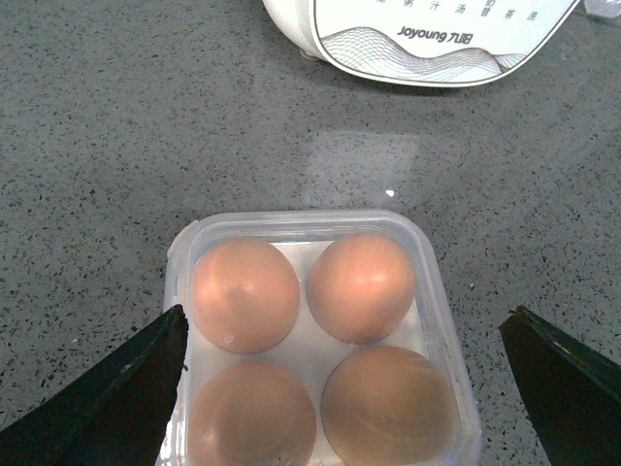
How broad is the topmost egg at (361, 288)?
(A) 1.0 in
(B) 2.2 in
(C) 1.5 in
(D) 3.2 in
(C) 1.5 in

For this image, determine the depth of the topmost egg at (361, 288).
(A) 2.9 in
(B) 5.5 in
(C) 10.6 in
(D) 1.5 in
(B) 5.5 in

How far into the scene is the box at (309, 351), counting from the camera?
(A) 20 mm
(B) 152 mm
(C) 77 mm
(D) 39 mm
(B) 152 mm

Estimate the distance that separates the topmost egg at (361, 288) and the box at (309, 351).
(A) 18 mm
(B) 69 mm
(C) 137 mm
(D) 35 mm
(D) 35 mm

